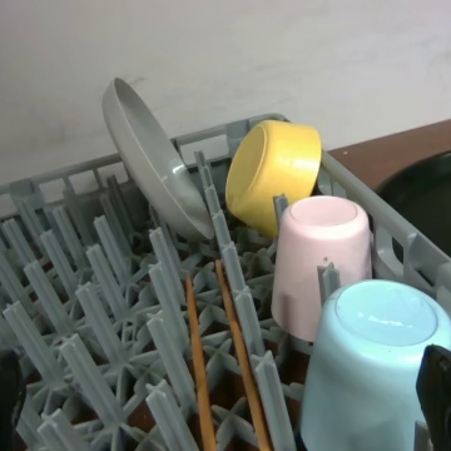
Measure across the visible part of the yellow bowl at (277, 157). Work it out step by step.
Physical size: about 10.4 cm
Opposite edges: (244, 221), (301, 125)
Size in pixels = sqrt((301 - 244)^2 + (221 - 125)^2) = 112 px
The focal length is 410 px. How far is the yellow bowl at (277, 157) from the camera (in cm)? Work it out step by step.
Distance from the camera = focal length * physical size / size in pixels = 410 * 10.4 / 112 = 38.1 cm
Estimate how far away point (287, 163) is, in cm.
35.3
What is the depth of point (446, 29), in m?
0.566
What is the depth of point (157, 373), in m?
0.304
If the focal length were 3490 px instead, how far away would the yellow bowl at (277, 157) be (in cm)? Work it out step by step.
Distance from the camera = focal length * physical size / size in pixels = 3490 * 10.4 / 112 = 324.1 cm
